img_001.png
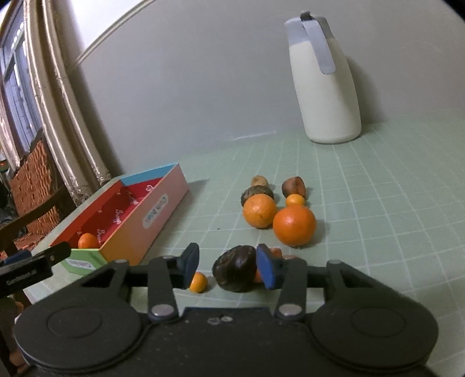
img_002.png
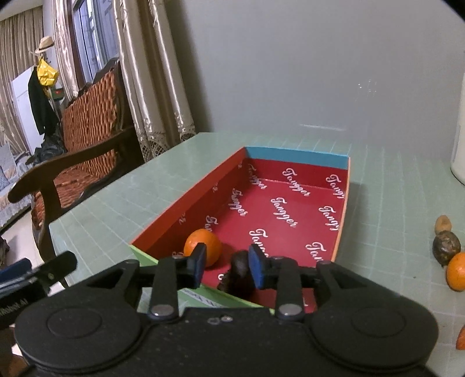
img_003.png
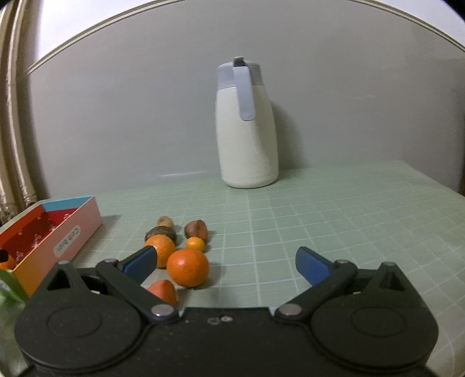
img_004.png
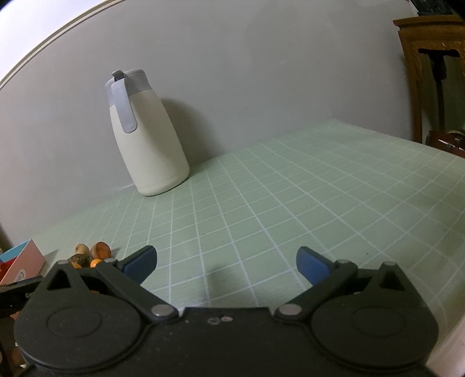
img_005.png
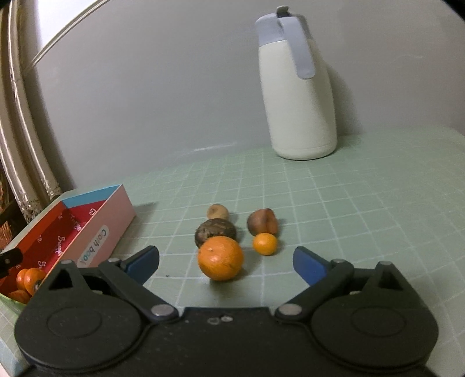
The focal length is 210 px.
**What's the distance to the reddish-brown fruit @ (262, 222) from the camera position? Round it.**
8 inches

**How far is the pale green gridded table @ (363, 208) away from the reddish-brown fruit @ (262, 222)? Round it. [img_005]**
5 inches

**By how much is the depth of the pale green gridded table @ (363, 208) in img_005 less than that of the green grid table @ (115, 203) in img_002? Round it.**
7 inches

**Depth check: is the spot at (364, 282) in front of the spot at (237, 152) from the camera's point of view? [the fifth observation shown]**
yes

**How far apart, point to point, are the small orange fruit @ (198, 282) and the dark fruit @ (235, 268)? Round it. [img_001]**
2 inches

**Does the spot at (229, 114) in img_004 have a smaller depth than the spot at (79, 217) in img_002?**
no

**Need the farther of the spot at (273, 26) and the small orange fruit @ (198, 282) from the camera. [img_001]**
the spot at (273, 26)

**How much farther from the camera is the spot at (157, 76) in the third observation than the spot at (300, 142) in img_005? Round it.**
6 inches

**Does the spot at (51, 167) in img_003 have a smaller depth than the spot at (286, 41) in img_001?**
no

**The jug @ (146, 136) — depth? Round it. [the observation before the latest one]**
15 inches

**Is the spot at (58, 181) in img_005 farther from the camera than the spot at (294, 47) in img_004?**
yes

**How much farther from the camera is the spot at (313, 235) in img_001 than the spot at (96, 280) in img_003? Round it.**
5 inches

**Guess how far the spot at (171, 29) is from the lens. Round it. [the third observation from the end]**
17 inches

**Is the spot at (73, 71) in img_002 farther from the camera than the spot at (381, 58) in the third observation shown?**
yes

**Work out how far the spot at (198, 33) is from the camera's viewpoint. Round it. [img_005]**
15 inches

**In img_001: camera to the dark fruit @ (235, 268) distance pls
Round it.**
7 inches

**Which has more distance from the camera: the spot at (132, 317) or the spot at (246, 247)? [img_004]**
the spot at (246, 247)

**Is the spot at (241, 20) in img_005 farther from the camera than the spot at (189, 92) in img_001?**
no

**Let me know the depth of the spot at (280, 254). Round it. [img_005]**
8 inches

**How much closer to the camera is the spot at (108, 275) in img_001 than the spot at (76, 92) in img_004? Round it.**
14 inches

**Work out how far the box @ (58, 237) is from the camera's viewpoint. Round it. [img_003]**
9 inches

